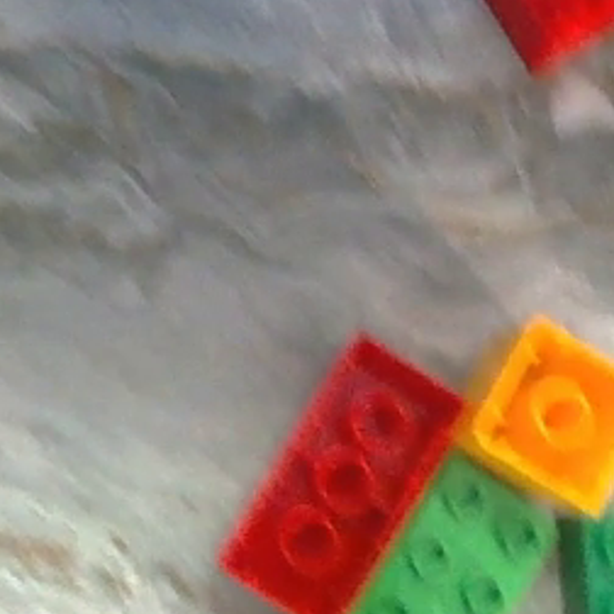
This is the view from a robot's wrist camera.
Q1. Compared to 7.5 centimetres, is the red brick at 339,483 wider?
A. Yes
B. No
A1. B

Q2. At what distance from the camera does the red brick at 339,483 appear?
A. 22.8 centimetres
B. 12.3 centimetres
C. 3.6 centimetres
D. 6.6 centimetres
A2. A

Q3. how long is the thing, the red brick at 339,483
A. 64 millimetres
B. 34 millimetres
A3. A

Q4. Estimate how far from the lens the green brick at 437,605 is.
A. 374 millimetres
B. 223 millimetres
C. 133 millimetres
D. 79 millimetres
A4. B

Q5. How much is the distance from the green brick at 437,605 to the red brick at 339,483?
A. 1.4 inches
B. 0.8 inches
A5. A

